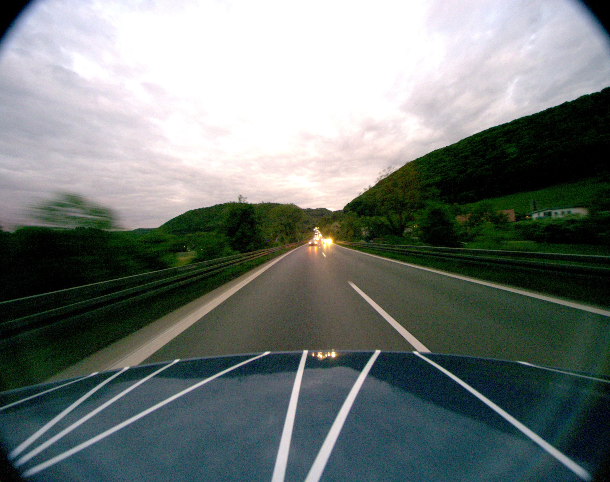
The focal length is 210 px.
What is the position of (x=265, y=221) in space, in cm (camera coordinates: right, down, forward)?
(-779, -412, 4075)

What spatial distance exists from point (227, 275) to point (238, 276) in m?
0.96

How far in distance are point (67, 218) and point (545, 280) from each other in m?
17.5

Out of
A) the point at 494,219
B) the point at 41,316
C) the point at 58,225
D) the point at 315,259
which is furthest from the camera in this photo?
the point at 494,219

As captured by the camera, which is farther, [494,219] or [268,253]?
[494,219]

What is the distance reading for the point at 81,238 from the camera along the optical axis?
425 inches

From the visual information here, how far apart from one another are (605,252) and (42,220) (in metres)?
68.4

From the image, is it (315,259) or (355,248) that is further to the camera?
(355,248)

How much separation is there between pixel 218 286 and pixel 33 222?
868 cm

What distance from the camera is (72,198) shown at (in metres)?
10.0

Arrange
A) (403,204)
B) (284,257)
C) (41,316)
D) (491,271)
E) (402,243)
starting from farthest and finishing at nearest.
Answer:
(403,204), (402,243), (284,257), (491,271), (41,316)

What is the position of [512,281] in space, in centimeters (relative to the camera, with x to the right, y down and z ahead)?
(628, 115, 653)

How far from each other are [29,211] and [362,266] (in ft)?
51.0

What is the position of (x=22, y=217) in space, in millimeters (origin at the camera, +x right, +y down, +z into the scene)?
(-11420, -1027, 8616)

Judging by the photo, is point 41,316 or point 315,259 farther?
point 315,259

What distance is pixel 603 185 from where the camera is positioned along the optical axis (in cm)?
4437

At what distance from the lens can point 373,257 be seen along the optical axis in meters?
18.5

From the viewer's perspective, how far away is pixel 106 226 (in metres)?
10.3

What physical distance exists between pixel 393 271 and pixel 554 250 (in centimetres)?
5516

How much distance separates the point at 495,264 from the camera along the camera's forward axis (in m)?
7.08

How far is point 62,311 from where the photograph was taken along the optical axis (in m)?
3.33

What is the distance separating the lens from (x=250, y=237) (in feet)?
116

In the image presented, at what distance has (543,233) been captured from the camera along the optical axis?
5766 cm
